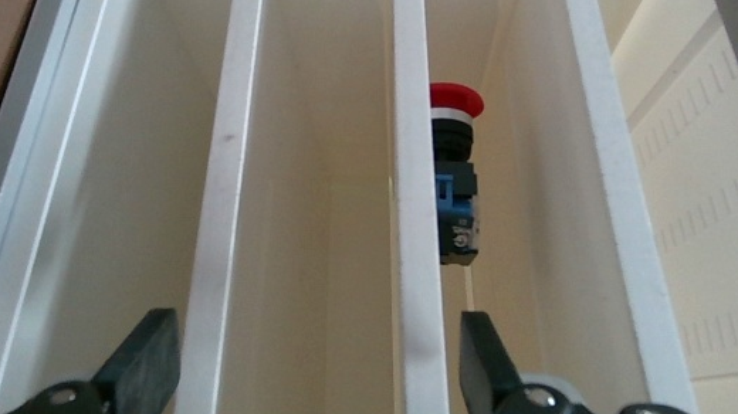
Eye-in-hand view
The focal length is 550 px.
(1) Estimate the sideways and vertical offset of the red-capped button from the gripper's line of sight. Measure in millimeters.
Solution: right by 56, then up by 74
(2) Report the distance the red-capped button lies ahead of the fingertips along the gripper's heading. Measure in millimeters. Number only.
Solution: 92
